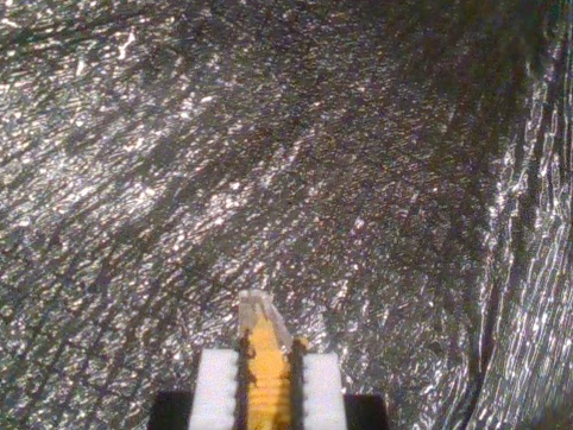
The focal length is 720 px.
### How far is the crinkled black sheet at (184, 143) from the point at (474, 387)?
Approximately 5.8 inches.

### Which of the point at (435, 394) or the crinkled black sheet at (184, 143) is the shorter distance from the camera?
The crinkled black sheet at (184, 143).

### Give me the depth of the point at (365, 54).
Approximately 10.2 inches.

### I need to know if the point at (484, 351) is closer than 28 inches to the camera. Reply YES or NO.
YES.

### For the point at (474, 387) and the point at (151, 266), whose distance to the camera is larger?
The point at (474, 387).

